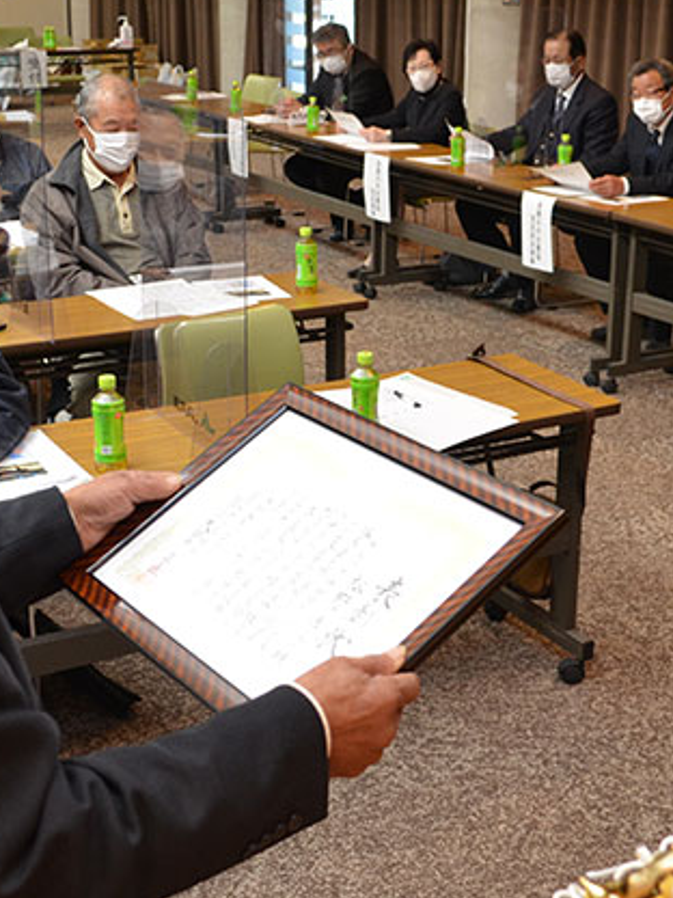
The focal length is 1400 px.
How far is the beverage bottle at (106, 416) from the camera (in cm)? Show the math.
Edge pixels: (107, 373), (110, 470)
Physical size ≈ 20.6 cm
Apparent size = √((110 − 107)² + (470 − 373)²) = 97 px
Distance = focal length × physical size ÷ apparent size = 1400 × 20.6 ÷ 97 = 297.3 cm
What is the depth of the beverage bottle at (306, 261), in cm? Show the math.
Edge pixels: (306, 225), (306, 290)
Physical size ≈ 21.2 cm
Apparent size = 290 − 225 = 65 px
Distance = focal length × physical size ÷ apparent size = 1400 × 21.2 ÷ 65 = 456.6 cm
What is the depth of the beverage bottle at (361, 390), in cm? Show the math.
Edge pixels: (366, 350), (366, 419)
Physical size ≈ 15.9 cm
Apparent size = 419 − 350 = 69 px
Distance = focal length × physical size ÷ apparent size = 1400 × 15.9 ÷ 69 = 322.6 cm
